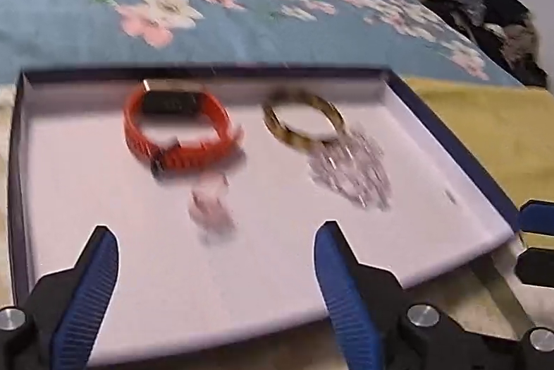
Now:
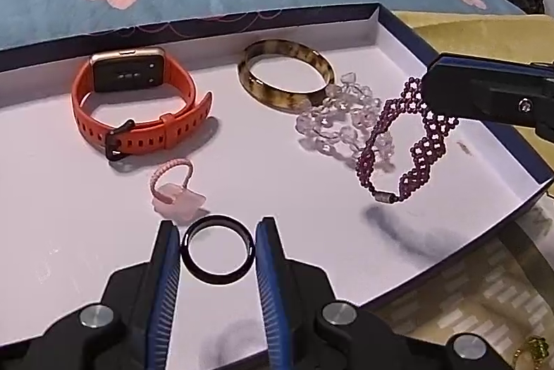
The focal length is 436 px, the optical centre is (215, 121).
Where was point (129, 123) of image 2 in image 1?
[175, 145]
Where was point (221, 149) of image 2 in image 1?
[247, 176]
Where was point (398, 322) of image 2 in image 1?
hidden
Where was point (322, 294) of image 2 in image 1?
on the gripper
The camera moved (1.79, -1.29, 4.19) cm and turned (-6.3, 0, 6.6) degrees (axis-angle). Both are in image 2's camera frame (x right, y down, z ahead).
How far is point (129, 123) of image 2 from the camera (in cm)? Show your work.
Same point in image 1: (175, 145)
Lens distortion: small
Corrected for the turn = (175, 145) rotated by (6.3, 0, -6.6) degrees = (175, 102)
Disparity in x = 175 - 129 = 46 px
Pixels from centre = 175 - 215 = -40 px
Depth = (focal length * move right - pixels from centre * move ahead) / disparity = (436 * 1.79 - (-40) * 4.19) / 46 = (780.44 - (-167.6)) / 46 = 948.04 / 46 = 20.6 cm
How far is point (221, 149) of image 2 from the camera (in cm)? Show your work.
Same point in image 1: (247, 176)
Lens distortion: small
Corrected for the turn = (247, 176) rotated by (6.3, 0, -6.6) degrees = (250, 124)
Disparity in x = 250 - 221 = 29 px
Pixels from centre = 250 - 215 = 35 px
Depth = (focal length * move right - pixels from centre * move ahead) / disparity = (436 * 1.79 - 35 * 4.19) / 29 = (780.44 - 146.65) / 29 = 633.79 / 29 = 21.9 cm
